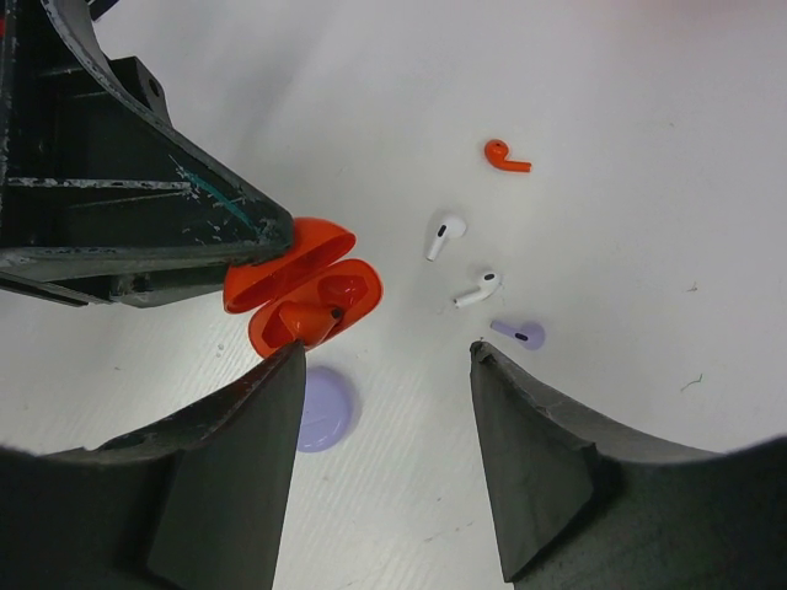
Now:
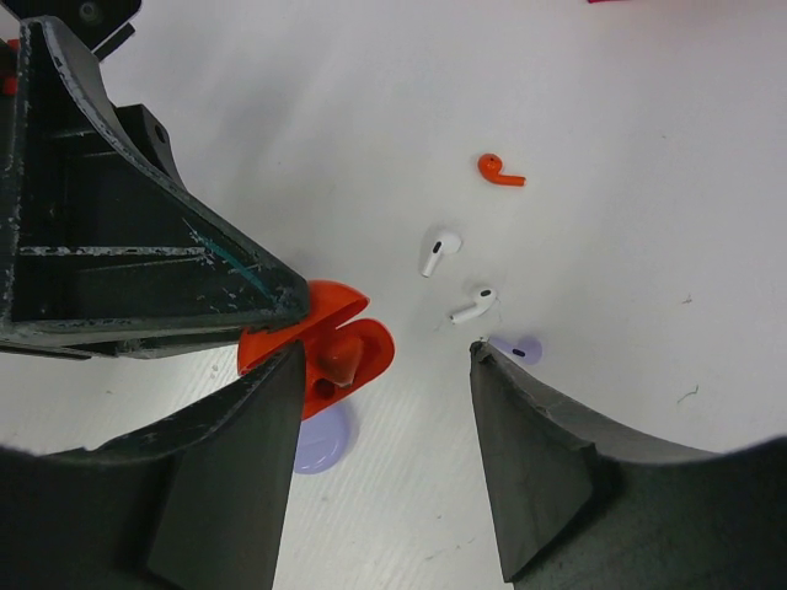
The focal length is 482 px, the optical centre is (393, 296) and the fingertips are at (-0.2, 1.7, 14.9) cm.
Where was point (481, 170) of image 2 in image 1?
[487, 156]
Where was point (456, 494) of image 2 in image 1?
[456, 477]
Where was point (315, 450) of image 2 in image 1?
[317, 428]
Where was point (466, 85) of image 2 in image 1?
[473, 71]
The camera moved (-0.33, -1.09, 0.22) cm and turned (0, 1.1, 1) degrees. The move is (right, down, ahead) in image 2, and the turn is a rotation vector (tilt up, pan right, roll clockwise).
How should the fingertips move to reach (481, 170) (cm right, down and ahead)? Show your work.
Match in image 1: (487, 156)
Lens distortion: small, but the parallax is too slight for a reliable depth
Estimated depth ≈ 30.4 cm
Right of the camera = (x - centre x) · depth / focal length = (481 - 393) · 30.4 / 482 = 5.6 cm
Down from the camera = (y - centre y) · depth / focal length = (170 - 296) · 30.4 / 482 = -7.9 cm
From the fingertips = (right, down, depth) - fingertips = (5.6, -7.9, 30.4) - (-0.2, 1.7, 14.9) = (5.8, -9.6, 15.5) cm
Between the fingers? no
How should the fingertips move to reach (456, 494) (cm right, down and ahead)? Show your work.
Match in image 1: (456, 477)
Lens distortion: small, but the parallax is too slight for a reliable depth
Estimated depth ≈ 29.1 cm
Right of the camera ≈ 3.9 cm
Down from the camera ≈ 12.1 cm
From the fingertips = (right, down, depth) - fingertips = (3.9, 12.1, 29.1) - (-0.2, 1.7, 14.9) = (4.1, 10.4, 14.2) cm
Between the fingers? no
